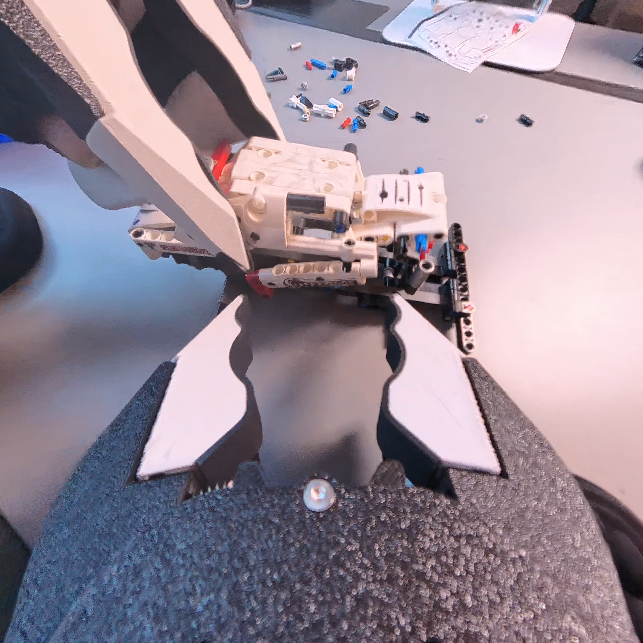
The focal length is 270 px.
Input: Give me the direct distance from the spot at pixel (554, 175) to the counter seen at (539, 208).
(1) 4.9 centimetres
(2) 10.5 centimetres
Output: 1
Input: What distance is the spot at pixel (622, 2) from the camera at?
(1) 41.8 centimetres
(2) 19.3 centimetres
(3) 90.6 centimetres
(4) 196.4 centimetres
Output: 4
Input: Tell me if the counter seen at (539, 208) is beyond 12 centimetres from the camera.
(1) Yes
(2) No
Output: 1
